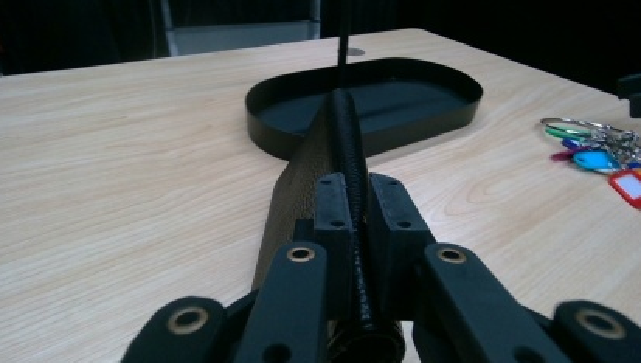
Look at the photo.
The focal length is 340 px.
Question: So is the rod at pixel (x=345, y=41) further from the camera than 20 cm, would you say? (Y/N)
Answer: Y

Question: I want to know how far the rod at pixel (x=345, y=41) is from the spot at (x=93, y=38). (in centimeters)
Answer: Looks like 139 cm.

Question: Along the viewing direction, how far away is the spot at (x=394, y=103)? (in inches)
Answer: The spot at (x=394, y=103) sits about 17 in away.

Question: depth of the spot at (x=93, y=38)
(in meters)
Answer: About 1.35 m.

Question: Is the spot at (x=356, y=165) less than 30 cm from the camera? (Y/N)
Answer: Y

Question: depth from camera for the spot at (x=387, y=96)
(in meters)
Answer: The depth is 0.45 m.

